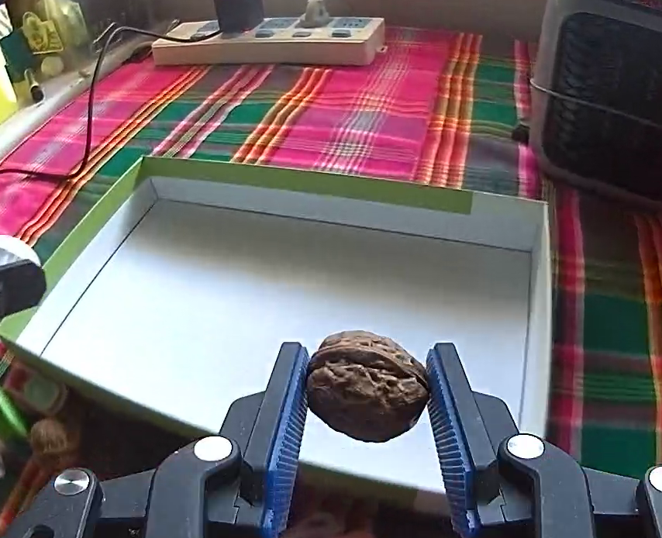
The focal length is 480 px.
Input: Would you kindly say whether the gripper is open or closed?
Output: Closed around an object.
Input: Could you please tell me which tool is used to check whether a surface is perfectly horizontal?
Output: A spirit level.
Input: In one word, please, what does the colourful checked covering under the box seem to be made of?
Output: Fabric
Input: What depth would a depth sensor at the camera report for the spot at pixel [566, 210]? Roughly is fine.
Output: about 0.26 metres
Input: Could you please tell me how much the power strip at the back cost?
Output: I'm sorry, but I can't tell its price from a photo.
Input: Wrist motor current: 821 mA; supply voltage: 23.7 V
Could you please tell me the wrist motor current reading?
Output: The wrist motor current is 821 mA.
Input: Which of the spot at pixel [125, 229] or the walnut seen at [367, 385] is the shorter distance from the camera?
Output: the walnut seen at [367, 385]
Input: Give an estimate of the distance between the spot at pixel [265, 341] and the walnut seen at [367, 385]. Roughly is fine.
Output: about 0.12 metres
